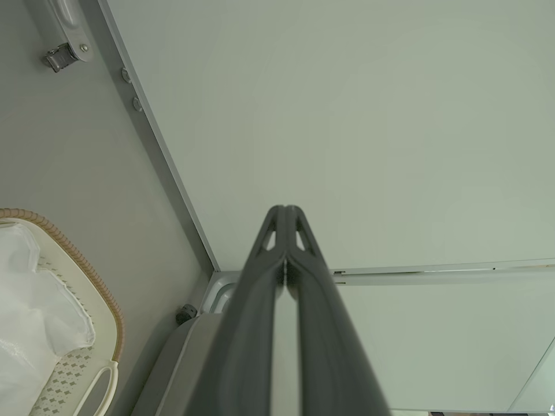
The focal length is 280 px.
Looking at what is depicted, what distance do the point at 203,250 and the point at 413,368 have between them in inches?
39.01

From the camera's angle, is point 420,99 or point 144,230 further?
point 144,230

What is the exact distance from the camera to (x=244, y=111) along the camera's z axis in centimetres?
63.1

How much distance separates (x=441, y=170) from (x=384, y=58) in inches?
11.63

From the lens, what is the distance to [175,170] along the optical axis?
749 mm

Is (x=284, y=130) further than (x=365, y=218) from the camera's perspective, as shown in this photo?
No

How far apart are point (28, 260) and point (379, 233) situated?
75.2 centimetres

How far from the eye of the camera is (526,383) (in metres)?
1.13

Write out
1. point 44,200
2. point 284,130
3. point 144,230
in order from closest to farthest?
point 44,200, point 284,130, point 144,230

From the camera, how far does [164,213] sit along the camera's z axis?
2.683ft

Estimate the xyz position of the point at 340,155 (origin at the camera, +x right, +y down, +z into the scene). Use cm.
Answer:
(15.1, -12.5, 66.7)

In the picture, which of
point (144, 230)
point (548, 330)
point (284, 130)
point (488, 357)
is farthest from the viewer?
point (488, 357)

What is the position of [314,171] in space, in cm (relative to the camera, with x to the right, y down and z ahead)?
(9.4, -9.1, 70.1)

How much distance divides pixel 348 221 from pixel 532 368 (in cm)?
105.5

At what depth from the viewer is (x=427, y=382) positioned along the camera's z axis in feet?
4.03

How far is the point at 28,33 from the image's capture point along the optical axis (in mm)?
456

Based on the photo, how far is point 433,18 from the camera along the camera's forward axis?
477mm

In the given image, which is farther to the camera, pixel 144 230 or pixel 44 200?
pixel 144 230

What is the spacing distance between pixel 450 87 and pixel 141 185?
2.430 feet

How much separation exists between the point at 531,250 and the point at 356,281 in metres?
0.48

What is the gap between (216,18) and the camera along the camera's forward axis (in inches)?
20.75

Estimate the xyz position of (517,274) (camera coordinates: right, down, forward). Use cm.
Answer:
(69.9, 19.5, 80.7)

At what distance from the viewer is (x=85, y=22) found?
57.2 centimetres
